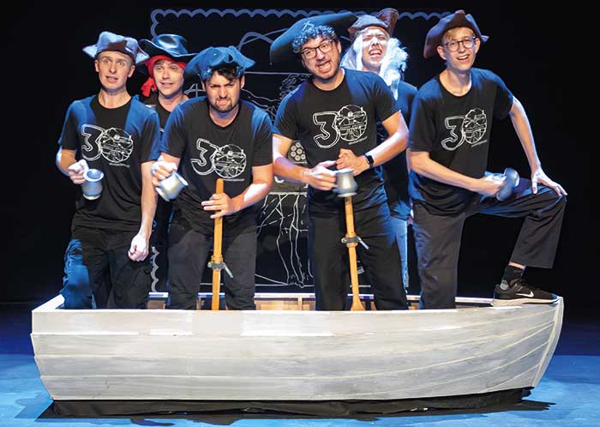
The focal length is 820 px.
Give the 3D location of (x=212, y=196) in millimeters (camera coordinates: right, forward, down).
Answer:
(-407, 3805, -77)

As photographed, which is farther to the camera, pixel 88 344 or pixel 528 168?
pixel 528 168

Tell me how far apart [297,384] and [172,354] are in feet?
1.78

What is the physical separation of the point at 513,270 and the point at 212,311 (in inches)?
58.5

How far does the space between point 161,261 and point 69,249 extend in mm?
2193

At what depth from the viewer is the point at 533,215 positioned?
13.0 ft

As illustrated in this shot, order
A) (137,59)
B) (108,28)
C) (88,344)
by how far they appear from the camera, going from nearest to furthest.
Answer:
(88,344), (137,59), (108,28)

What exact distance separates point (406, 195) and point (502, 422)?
1450mm

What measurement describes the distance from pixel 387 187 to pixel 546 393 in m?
1.35

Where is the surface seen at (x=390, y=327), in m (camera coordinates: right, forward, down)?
(0.38, 3.47, 0.48)

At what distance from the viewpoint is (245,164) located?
3894 millimetres

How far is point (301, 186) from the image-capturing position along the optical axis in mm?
6147

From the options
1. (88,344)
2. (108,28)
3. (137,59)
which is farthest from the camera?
(108,28)

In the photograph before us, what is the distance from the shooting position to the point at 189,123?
390 centimetres

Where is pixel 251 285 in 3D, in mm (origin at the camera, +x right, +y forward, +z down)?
(-231, 3931, 346)

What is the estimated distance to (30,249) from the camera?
20.9 ft

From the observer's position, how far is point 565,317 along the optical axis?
6.16 m

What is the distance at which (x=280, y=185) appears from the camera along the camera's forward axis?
612 centimetres

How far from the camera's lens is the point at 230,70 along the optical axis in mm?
3828

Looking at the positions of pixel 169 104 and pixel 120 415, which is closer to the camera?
pixel 120 415

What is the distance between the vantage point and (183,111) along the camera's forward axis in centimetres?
393

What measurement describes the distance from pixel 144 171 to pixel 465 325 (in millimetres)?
1697

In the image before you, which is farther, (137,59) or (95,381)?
(137,59)
